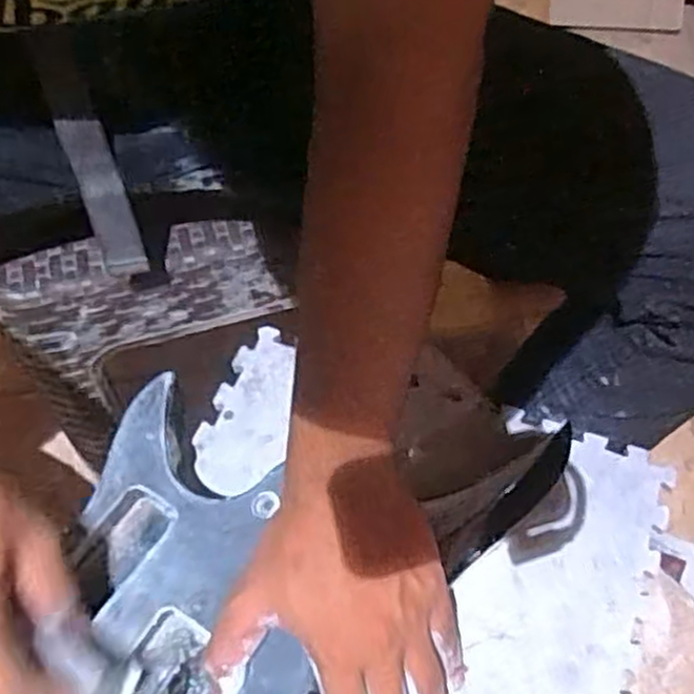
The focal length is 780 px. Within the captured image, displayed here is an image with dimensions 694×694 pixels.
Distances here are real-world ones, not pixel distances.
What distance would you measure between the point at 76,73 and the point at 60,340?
0.21 metres

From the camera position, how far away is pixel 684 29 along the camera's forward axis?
1214mm

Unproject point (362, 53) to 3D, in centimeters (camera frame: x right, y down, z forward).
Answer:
(0.7, -11.5, 30.6)

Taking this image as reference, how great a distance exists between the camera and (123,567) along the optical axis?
0.47m

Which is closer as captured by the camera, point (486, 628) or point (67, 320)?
point (486, 628)

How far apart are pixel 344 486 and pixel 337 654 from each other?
0.08 m

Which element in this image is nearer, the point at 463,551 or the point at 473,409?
the point at 463,551

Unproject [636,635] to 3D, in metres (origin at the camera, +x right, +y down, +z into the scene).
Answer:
(0.176, 0.176, 0.454)

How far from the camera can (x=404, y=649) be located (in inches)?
15.83

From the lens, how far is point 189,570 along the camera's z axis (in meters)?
0.45

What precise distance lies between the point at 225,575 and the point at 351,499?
85mm

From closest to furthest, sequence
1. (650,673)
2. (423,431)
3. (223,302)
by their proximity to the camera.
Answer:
(650,673)
(423,431)
(223,302)

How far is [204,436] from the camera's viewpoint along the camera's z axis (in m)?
0.53

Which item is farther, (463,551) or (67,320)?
(67,320)

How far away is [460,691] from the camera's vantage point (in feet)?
1.46

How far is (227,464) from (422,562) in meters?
0.16

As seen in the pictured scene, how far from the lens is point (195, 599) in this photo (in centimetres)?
43.8

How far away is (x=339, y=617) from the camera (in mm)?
401

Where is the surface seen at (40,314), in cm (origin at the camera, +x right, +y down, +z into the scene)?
(-20.2, -2.2, 56.0)

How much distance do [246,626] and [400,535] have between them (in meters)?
0.09

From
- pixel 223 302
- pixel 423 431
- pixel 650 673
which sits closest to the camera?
pixel 650 673

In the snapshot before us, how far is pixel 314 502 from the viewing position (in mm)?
413

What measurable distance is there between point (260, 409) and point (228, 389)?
27 mm
